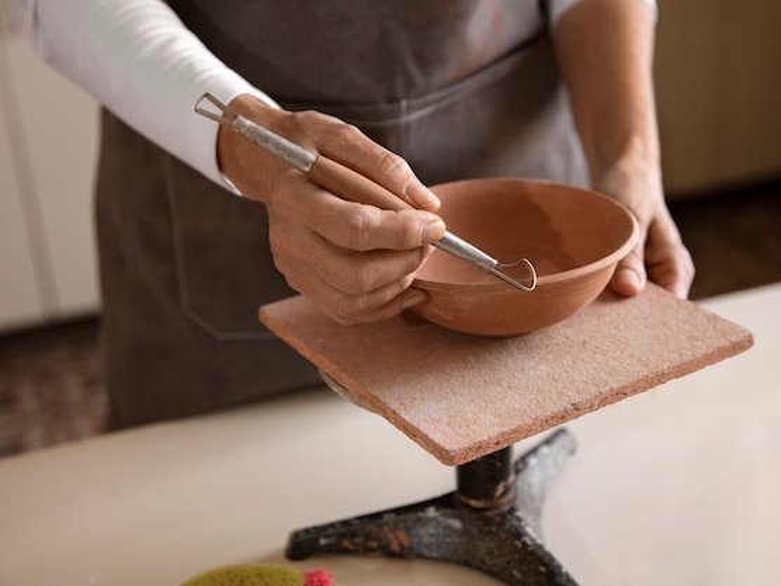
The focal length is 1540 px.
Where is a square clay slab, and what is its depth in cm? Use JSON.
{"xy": [504, 373], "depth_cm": 82.0}
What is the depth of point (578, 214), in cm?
89.2
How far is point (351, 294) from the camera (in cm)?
79.3
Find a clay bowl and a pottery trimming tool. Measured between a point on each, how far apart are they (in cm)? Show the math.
Clay bowl: at (520, 232), depth: about 91.5 cm
Pottery trimming tool: at (353, 186), depth: about 78.4 cm
Offset across the image: about 9.4 cm
Depth offset = 91.5 - 78.4 = 13.1 cm
Straight-line distance = sqrt(offset across the image^2 + depth offset^2) = sqrt(9.4^2 + 13.1^2) = 16.1 cm
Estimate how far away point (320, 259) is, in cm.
79.1
